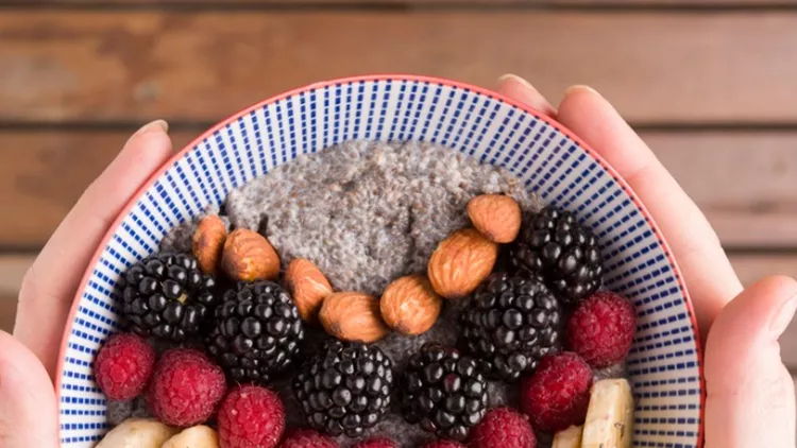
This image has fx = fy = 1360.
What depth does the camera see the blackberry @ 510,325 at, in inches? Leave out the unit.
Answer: 12.4
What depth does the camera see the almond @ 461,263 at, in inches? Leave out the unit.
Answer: 12.8
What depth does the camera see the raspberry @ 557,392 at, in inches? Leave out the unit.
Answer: 12.7
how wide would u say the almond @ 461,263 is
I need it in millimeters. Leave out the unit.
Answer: 13
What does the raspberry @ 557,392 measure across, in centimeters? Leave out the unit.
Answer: 2.0
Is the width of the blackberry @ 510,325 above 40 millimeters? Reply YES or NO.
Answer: NO.
